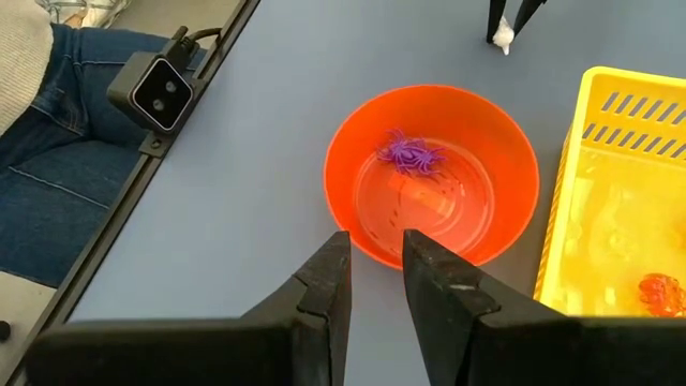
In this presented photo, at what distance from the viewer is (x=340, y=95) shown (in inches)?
11.10

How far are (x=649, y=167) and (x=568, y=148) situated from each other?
0.089 meters

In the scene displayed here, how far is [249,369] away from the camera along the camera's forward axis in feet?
0.117

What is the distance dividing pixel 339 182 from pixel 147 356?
0.617 feet

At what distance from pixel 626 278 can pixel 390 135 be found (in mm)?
162

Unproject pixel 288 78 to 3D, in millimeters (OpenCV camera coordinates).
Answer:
(-44, -98, 298)

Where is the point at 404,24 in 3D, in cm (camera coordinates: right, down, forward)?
(5.6, -14.8, 30.3)

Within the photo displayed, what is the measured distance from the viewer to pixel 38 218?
397 millimetres

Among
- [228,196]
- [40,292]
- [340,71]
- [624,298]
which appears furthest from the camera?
[40,292]

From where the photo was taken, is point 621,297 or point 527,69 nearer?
point 621,297

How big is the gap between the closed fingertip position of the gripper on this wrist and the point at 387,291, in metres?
0.115

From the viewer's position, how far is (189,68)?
323 mm

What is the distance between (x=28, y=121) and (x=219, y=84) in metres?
0.311

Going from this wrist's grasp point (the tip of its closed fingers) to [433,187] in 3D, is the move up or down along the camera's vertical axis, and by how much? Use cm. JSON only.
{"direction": "up", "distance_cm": 2.3}

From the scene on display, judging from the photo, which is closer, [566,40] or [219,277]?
[219,277]

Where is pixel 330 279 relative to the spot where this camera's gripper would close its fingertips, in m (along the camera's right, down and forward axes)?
(-0.013, -0.001, -0.037)

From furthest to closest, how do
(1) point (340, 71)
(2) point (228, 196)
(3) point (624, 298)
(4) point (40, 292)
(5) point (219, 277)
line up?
(4) point (40, 292), (1) point (340, 71), (2) point (228, 196), (5) point (219, 277), (3) point (624, 298)

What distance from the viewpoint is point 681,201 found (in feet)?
0.678

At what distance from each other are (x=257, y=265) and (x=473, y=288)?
7.41 inches

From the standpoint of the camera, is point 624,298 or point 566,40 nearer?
point 624,298

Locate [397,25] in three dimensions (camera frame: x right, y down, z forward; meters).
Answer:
(0.050, -0.148, 0.304)

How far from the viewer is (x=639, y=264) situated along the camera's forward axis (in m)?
0.197

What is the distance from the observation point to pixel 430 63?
28.2 cm

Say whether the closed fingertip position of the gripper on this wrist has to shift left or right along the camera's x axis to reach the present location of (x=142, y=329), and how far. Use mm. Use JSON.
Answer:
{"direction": "left", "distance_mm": 31}

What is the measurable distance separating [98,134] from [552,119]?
52.9cm

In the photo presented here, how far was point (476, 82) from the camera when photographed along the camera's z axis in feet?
0.878

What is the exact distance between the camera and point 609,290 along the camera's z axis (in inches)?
7.63
